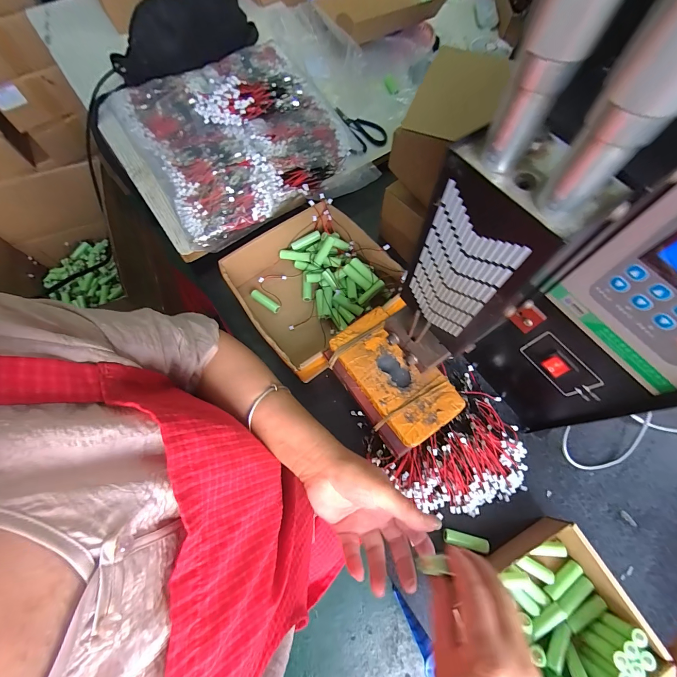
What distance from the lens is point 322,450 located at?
294 mm

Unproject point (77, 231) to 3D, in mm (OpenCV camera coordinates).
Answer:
(-635, -260, 778)

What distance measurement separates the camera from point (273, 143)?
50.5cm

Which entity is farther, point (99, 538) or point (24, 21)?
point (24, 21)

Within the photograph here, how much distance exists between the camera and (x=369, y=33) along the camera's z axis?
0.634 m

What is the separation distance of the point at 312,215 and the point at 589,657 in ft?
2.037

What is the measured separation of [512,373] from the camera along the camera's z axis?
0.437 meters

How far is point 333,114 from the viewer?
0.558 m

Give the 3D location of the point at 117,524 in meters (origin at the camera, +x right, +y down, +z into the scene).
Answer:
(-0.119, 0.100, 0.170)

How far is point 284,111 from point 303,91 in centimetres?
6.3

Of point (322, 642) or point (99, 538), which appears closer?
point (99, 538)

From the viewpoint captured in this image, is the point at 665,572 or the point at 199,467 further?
the point at 665,572

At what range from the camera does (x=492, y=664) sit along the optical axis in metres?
0.196

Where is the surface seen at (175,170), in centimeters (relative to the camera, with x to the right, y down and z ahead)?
(-25.0, -25.8, 49.1)

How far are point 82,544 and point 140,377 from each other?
0.127 meters

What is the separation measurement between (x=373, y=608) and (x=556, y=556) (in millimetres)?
847

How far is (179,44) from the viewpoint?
0.625 metres

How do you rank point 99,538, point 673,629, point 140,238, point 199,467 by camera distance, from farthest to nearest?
point 140,238 → point 673,629 → point 199,467 → point 99,538

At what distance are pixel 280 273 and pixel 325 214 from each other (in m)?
0.118

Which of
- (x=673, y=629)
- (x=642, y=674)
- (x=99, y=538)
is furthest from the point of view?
(x=673, y=629)

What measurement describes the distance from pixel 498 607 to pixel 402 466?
169 millimetres

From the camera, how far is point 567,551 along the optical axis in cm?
36.1

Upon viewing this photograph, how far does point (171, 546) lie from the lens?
0.203 metres
